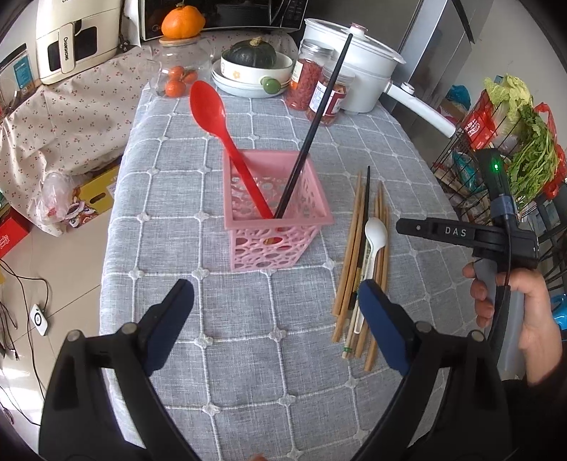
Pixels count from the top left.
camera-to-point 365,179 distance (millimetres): 337
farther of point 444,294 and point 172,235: point 444,294
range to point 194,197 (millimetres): 251
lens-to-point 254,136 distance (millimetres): 325
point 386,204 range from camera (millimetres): 322
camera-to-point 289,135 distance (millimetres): 345
